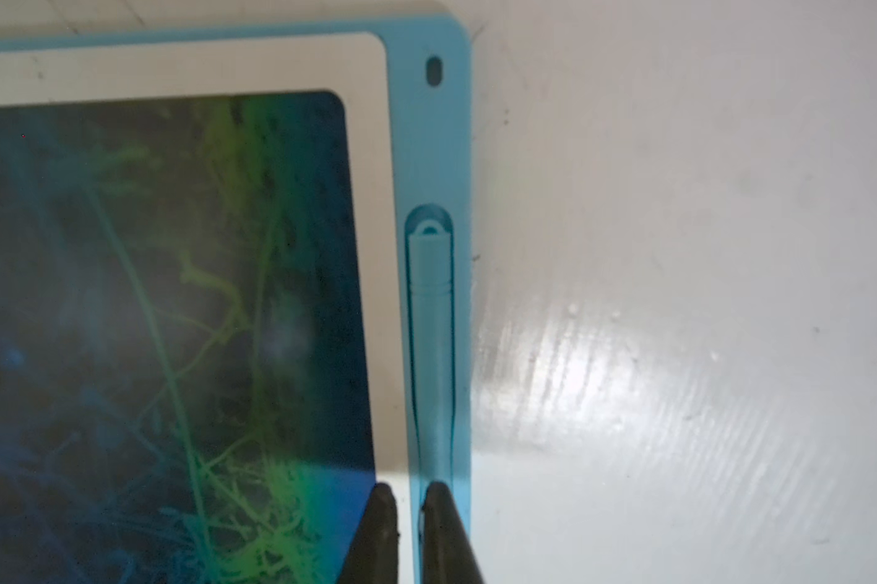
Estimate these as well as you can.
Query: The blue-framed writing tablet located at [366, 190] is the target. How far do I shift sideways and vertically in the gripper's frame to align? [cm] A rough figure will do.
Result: 1 to the left, 6 up
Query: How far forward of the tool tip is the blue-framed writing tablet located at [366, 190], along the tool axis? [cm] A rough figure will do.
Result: 2
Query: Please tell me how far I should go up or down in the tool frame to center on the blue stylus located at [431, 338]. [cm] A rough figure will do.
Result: 3 up
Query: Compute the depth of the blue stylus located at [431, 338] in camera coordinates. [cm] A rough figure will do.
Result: 9
